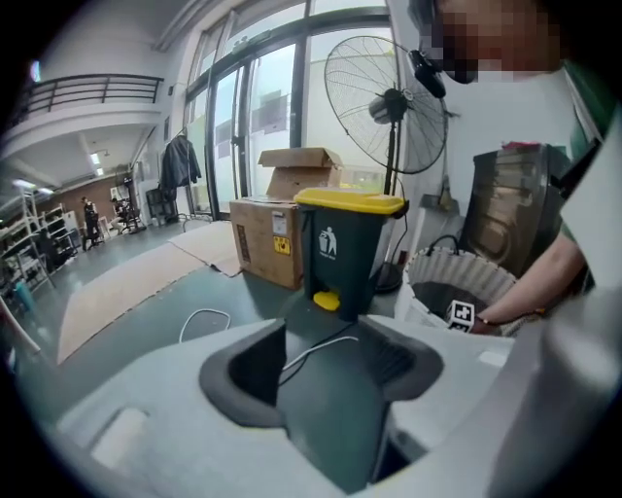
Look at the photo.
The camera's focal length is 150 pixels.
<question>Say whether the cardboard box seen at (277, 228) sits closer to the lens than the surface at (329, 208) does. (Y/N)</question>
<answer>N</answer>
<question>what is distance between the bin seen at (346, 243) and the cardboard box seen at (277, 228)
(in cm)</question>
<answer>34.5</answer>
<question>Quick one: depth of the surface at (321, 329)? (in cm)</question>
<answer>56.9</answer>
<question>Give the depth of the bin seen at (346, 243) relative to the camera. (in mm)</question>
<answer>479</answer>
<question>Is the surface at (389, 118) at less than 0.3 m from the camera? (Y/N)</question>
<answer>N</answer>
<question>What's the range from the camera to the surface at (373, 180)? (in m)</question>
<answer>1.183</answer>
